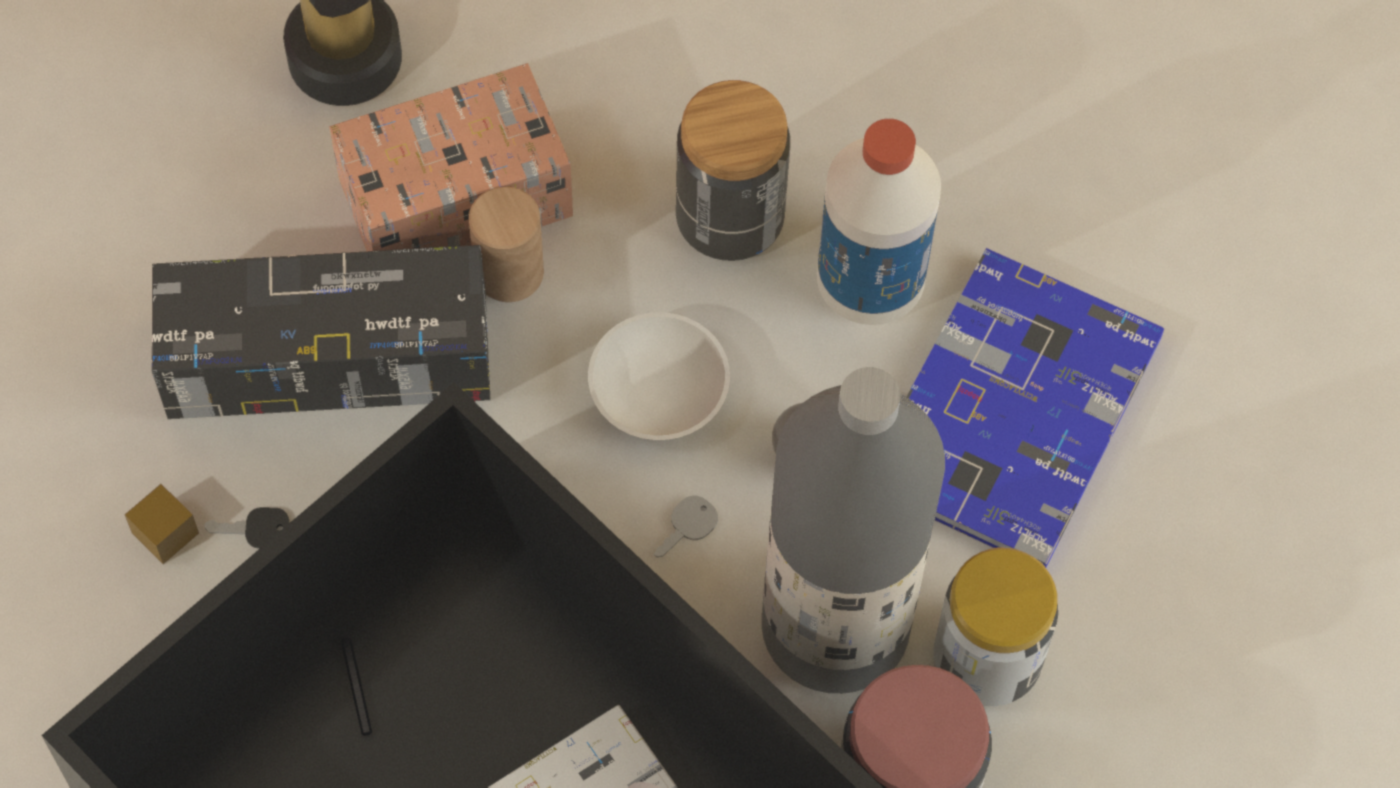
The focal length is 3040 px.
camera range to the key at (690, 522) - 5.9ft.
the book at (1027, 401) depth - 6.0ft.
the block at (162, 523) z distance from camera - 5.8ft.
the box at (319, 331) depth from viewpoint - 5.9ft.
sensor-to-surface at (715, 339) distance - 6.0ft.
